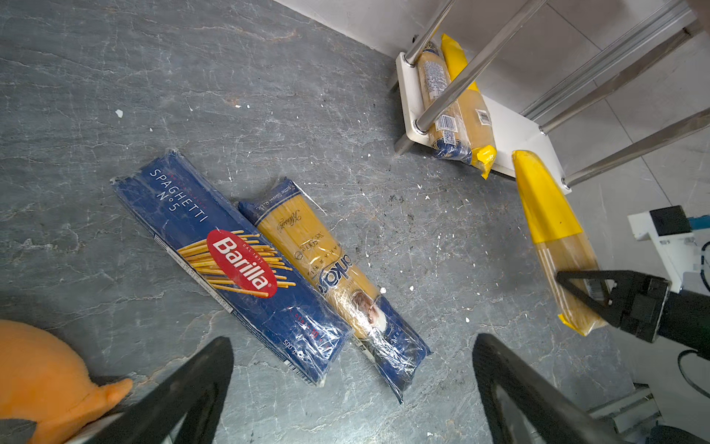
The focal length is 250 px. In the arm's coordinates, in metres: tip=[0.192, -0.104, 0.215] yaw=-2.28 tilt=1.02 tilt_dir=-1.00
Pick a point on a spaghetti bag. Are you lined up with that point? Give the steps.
Spaghetti bag: pixel (390, 343)
Where the gripper would land if it went straight down: (271, 353)
Offset right in the image ≈ 0.132 m
Offset up in the image ≈ 0.009 m
Image right, in the arm's axes = (cos(yaw), sin(yaw)) = (cos(-2.28), sin(-2.28)) = (-0.651, -0.759)
Image up, in the arm's axes = (-sin(yaw), cos(yaw)) = (0.759, -0.651)
Move = offset right · image right + offset up · image up = 0.132 · (-0.651, -0.759) + 0.009 · (0.759, -0.651) = (-0.079, -0.106) m
New position = tip + move = (0.192, -0.104) + (-0.079, -0.106) = (0.113, -0.210) m
Distance to move = √((-0.079)² + (-0.106)²) = 0.132 m
Lined up (within 0.02 m)? 0.132 ≥ 0.02, so no
